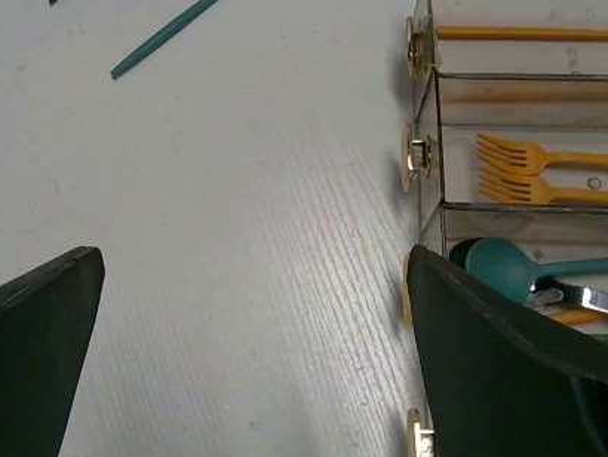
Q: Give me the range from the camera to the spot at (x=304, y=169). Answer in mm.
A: 380 mm
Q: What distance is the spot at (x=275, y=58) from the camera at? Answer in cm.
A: 40.7 cm
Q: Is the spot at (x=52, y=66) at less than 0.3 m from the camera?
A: no
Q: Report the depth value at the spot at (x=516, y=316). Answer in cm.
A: 10.0 cm
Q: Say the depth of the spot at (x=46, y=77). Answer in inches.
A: 16.0 in
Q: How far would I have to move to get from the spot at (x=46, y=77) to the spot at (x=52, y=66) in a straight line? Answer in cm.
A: 1.0 cm
